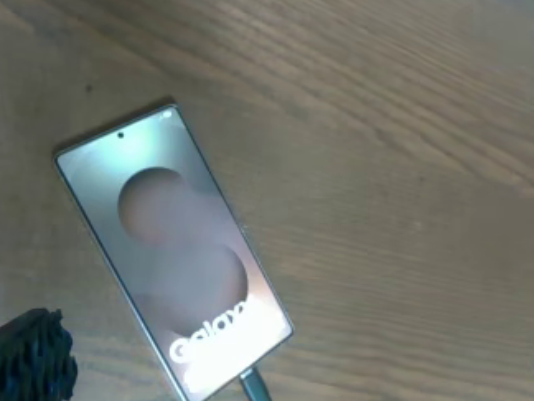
**Question:** Any idea how wide the phone is (millimeters)?
**Answer:** Something like 73 mm.

**Question:** Along its longest axis, how long is the phone (millimeters)?
**Answer:** I'd guess 159 mm.

